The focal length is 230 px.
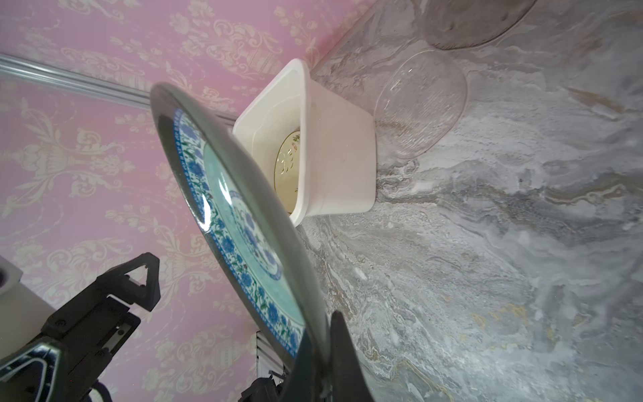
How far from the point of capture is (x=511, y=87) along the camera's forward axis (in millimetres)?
271

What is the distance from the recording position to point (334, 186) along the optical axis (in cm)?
34.3

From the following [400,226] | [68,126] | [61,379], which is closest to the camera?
[61,379]

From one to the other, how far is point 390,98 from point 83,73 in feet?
2.669

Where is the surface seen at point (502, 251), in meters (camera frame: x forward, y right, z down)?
(0.269, 0.213, 0.062)

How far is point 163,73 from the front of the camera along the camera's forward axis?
0.631m

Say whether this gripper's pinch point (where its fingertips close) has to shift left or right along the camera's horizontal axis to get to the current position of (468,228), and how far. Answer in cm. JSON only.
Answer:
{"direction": "right", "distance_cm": 19.3}

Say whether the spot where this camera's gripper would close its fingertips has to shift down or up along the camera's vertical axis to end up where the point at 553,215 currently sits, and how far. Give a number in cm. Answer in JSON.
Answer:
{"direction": "up", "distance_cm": 3.1}

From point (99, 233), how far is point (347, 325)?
686mm

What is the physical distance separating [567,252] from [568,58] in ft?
0.616

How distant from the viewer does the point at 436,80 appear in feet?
1.126

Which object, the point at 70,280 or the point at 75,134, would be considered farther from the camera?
the point at 75,134

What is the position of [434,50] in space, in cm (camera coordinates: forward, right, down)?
(34.8, 17.2, -21.1)

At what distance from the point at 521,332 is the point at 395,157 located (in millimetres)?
267

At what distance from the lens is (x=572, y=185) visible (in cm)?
22.7

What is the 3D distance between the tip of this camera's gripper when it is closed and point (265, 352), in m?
0.812

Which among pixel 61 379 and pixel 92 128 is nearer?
pixel 61 379

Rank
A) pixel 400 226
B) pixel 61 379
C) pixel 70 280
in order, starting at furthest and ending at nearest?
pixel 70 280, pixel 400 226, pixel 61 379

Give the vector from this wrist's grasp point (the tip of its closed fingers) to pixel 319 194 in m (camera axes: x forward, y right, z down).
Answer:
(0.225, -0.005, -0.053)

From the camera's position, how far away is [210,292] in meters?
0.744

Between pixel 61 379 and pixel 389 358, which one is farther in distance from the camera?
pixel 389 358

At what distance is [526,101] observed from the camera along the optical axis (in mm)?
259

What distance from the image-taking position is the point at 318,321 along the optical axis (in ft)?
0.241

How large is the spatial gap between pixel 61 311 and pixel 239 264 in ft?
0.676

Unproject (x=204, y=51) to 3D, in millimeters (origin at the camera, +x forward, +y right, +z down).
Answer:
(565, -298, -340)

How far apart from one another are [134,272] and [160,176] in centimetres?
55.6

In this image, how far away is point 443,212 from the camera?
12.79 inches
